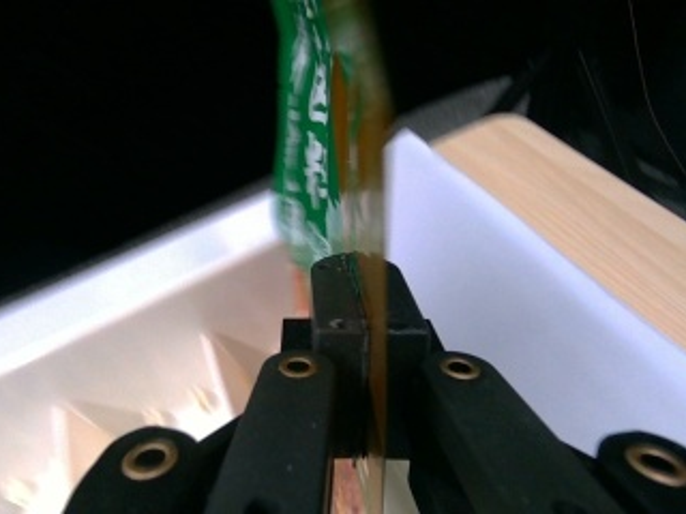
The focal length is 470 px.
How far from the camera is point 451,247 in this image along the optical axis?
313 mm

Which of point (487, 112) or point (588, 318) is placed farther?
point (487, 112)

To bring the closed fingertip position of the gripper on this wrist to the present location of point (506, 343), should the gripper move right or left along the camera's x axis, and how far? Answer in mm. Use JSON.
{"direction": "right", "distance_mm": 91}

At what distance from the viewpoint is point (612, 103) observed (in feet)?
3.759

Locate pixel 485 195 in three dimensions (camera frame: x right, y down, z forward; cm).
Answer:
(10.1, -4.4, 34.1)

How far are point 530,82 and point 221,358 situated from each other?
118.9 centimetres

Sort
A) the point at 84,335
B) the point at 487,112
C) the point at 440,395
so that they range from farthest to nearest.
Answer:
the point at 487,112, the point at 84,335, the point at 440,395

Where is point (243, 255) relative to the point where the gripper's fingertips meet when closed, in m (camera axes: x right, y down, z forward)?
(-0.043, -0.007, 0.091)

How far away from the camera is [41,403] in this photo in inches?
7.72

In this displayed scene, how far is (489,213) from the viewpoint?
0.329 metres

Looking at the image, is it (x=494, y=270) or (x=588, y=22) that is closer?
(x=494, y=270)

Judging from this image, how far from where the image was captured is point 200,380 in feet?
0.789

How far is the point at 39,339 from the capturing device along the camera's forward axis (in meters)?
0.303

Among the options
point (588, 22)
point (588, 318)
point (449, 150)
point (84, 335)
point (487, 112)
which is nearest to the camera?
point (84, 335)

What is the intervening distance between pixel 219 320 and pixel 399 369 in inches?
6.13

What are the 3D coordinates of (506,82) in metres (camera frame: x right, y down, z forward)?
(0.441, -0.474, 1.299)

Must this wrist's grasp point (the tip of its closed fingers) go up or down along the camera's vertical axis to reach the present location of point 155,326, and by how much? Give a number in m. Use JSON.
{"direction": "down", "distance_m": 0.025}

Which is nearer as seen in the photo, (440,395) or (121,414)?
(440,395)

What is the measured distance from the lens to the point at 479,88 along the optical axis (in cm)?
130.7

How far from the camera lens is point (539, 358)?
0.845 feet

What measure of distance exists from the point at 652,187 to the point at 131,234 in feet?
4.127

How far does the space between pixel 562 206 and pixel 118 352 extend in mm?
314

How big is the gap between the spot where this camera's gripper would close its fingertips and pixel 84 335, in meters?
0.132

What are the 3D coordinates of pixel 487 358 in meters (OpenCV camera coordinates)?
(0.078, 0.055, 0.260)

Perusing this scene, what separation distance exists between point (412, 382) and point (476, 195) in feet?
0.934

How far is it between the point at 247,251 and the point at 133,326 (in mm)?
59

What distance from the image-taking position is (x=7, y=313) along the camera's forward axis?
12.65 inches
